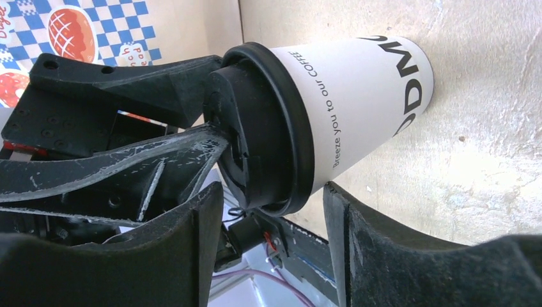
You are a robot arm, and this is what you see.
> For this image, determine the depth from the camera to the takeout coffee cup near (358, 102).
approximately 13.1 centimeters
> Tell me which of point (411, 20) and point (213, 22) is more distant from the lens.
point (213, 22)
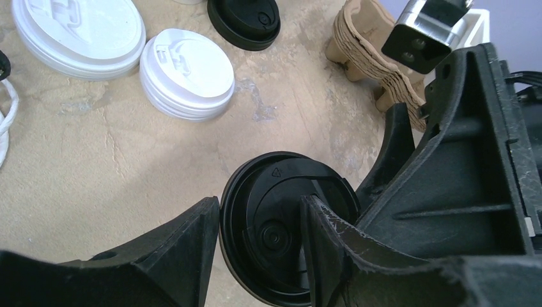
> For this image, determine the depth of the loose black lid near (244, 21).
approximately 30.0 centimeters
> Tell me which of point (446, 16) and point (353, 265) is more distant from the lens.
point (446, 16)
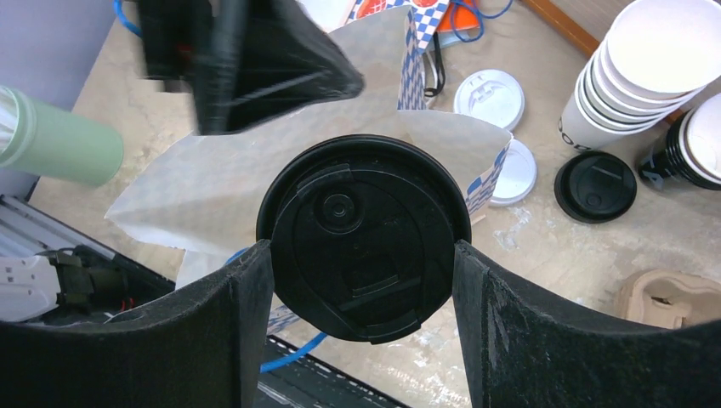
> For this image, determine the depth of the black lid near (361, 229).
approximately 13.9 centimeters
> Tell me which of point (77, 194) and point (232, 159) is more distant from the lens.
point (77, 194)
